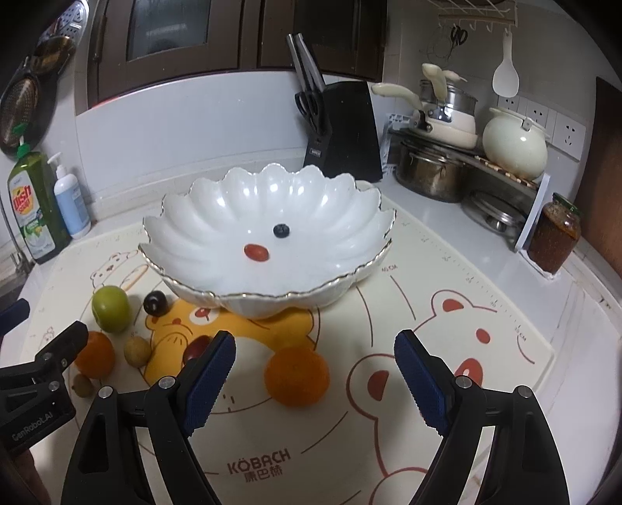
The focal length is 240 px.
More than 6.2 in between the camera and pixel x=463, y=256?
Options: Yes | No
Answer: Yes
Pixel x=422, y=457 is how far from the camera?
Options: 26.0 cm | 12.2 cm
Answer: 12.2 cm
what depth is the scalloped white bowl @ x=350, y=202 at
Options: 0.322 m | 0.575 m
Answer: 0.322 m
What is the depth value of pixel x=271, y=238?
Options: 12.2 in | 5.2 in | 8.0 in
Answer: 12.2 in
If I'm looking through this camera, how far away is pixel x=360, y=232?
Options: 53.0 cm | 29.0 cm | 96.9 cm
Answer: 29.0 cm
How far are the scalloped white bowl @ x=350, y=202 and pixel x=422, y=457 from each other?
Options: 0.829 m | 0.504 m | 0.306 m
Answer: 0.306 m
